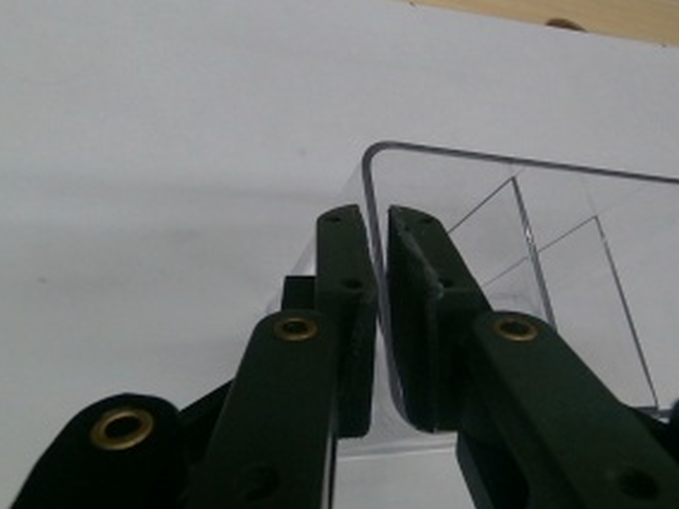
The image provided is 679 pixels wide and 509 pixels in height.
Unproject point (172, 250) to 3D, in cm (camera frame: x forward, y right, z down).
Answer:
(19.6, -6.3, -0.1)

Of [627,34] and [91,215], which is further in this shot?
[627,34]

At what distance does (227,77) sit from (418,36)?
0.116 metres

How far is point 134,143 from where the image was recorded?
20.9cm

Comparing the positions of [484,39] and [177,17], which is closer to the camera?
[177,17]

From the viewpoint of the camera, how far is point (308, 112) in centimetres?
24.3

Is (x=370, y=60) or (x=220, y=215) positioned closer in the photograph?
(x=220, y=215)

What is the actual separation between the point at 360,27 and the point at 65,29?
0.144 metres

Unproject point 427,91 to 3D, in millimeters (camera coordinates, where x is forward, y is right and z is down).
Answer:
(274, 47, -87)

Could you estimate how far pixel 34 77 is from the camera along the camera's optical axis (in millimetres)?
206

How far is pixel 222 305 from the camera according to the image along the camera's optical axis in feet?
0.636

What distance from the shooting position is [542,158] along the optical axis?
28.1cm

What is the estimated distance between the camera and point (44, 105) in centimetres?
20.3

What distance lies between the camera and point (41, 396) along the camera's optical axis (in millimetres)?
164

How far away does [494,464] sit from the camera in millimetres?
73

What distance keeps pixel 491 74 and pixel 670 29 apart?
0.770 feet

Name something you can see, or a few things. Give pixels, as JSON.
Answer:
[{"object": "clear holder", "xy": [620, 258]}]

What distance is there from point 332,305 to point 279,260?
0.416ft
